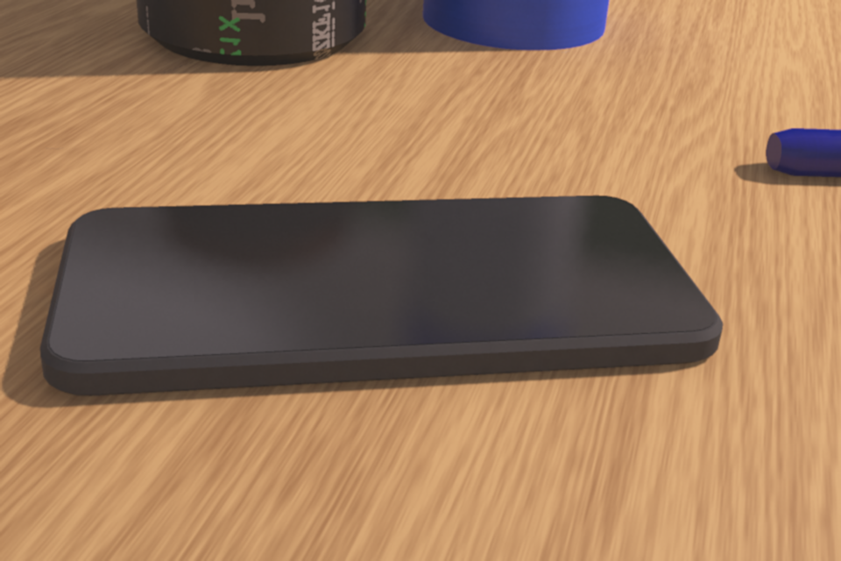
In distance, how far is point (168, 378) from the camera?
21.0 centimetres

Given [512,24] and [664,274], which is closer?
[664,274]

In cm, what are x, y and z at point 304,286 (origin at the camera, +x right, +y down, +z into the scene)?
(-2.6, 0.1, 23.6)

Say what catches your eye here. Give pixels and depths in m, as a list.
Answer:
- phone (365, 294): 0.235 m

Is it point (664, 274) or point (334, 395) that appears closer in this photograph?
point (334, 395)

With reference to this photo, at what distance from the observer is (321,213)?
0.876 ft

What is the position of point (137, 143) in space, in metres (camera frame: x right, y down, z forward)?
(-0.084, -0.041, 0.318)

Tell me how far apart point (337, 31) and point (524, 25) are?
74mm

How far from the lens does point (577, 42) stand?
1.377 feet

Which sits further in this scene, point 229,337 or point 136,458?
point 229,337

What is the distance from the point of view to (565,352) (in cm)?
22.4

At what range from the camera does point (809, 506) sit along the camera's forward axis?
19.5 centimetres

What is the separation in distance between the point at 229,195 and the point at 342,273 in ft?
0.210

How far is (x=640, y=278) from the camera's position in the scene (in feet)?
0.812

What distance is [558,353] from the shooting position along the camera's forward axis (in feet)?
0.734

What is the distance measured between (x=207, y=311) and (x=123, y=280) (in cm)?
2.3

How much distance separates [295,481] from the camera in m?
0.193
